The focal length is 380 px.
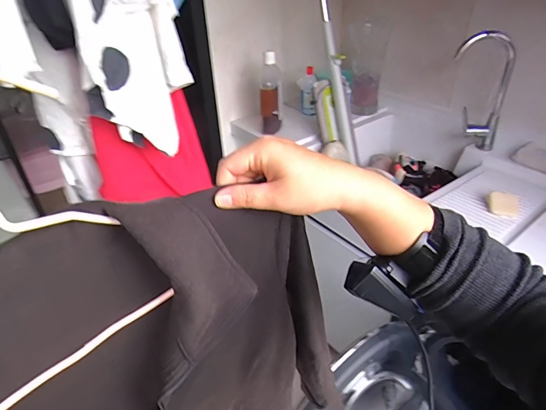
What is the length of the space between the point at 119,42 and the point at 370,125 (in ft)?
3.707

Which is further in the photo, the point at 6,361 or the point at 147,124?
the point at 147,124

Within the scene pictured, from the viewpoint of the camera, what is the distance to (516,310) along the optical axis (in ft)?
1.031

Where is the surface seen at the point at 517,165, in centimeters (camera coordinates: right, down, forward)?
(76.8, -12.3, 117.9)

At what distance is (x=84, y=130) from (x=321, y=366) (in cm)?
64.3

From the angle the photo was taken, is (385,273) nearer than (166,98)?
Yes

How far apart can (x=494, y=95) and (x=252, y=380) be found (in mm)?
1245

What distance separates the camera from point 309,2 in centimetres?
135.8

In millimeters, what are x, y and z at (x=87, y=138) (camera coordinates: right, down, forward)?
(-386, -139, 783)

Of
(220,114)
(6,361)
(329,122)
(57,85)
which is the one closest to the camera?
(6,361)

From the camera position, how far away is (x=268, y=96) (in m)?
1.278

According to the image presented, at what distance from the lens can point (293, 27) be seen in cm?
143.7

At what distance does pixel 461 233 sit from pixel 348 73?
1.254m

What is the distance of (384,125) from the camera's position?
4.993 feet

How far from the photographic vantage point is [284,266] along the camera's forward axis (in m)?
0.404

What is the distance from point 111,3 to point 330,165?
49.9cm

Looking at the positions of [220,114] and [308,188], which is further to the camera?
[220,114]

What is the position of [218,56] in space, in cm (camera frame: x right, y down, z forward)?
(-19.3, -52.8, 133.5)

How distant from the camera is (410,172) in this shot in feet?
4.237

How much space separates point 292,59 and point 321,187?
132.8 cm

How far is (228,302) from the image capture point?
333mm

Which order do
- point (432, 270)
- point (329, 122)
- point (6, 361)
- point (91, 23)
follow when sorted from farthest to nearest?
point (329, 122) > point (91, 23) > point (432, 270) > point (6, 361)

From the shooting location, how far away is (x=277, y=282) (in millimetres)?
410
